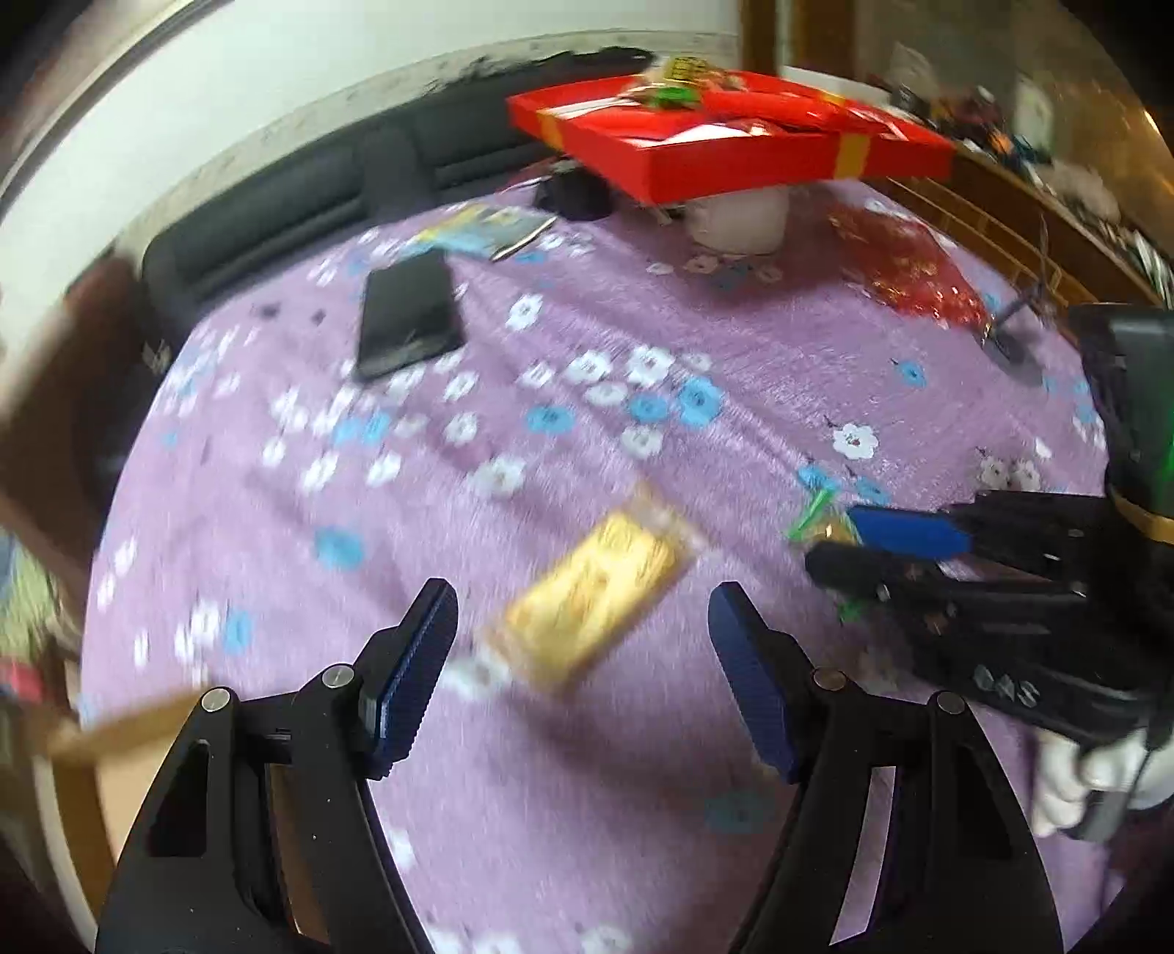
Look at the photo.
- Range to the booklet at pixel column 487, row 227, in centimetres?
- 36.7 centimetres
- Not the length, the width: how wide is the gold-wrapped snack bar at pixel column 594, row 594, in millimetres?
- 39 millimetres
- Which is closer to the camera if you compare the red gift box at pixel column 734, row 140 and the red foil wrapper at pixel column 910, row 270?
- the red gift box
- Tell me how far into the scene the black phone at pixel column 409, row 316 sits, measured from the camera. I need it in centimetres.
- 29.3 centimetres
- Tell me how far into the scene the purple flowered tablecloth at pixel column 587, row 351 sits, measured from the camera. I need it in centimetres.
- 24.6 centimetres
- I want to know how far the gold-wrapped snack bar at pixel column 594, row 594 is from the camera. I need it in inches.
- 6.5 inches
